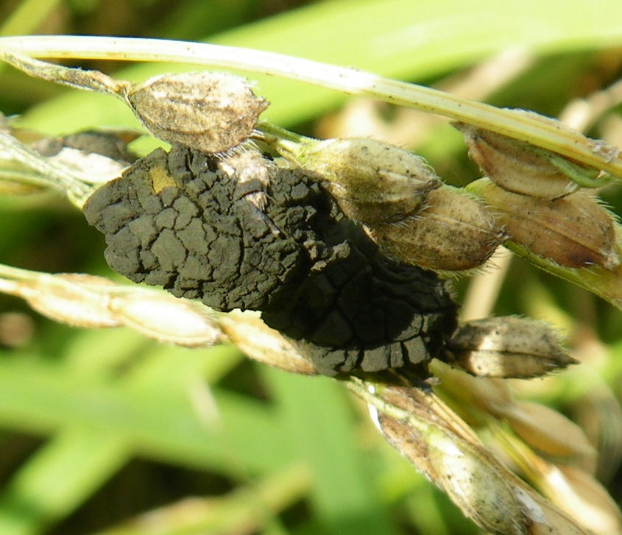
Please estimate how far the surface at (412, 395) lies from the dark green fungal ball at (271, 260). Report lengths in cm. 1.4cm.
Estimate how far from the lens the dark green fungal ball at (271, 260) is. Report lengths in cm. 5.4cm.
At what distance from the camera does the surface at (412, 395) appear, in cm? 6.3cm.
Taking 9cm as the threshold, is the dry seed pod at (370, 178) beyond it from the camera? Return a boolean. False
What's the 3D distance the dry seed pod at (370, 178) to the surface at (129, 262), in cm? 1.3cm.
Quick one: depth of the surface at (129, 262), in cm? 5.5cm.
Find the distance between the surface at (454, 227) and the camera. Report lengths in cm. 5.6cm.
